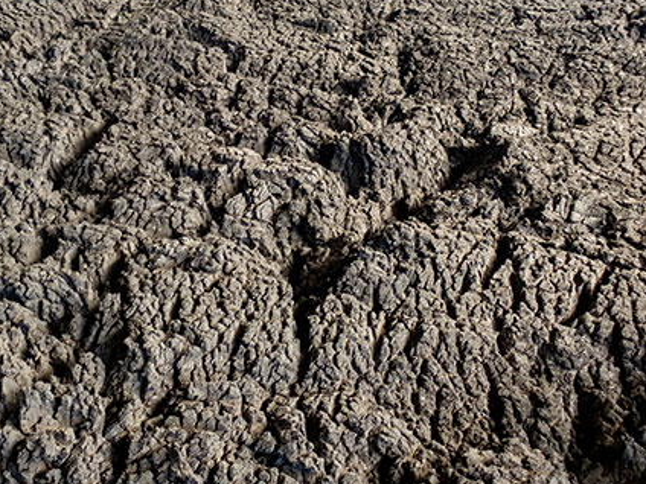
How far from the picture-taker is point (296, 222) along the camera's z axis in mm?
3914

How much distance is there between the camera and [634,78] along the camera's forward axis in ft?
16.3

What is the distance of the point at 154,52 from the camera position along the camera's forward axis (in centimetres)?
500

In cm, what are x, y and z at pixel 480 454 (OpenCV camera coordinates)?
(42, 58, 308)

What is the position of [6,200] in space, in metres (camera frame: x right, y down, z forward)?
(-1.21, -0.16, 3.99)

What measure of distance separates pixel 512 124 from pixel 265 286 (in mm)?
1503

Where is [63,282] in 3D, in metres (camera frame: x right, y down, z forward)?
(-0.86, 0.14, 3.50)

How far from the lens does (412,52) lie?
5.12 m

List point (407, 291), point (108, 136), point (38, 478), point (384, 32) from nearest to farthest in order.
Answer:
1. point (38, 478)
2. point (407, 291)
3. point (108, 136)
4. point (384, 32)

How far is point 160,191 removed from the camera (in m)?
3.98

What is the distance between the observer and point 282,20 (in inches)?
213

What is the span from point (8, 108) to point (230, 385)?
211 centimetres

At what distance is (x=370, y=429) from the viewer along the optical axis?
313 cm

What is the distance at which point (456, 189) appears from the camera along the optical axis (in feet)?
13.5

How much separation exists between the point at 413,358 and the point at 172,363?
738mm

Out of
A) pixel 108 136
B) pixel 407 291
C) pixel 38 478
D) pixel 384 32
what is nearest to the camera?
pixel 38 478

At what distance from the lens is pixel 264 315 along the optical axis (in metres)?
3.46

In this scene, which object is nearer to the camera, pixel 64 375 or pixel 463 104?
pixel 64 375

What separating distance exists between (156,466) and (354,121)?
1.96 metres

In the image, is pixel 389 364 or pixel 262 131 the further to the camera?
pixel 262 131

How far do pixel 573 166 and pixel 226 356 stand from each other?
5.40ft

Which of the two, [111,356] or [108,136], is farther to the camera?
[108,136]

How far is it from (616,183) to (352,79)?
129 cm
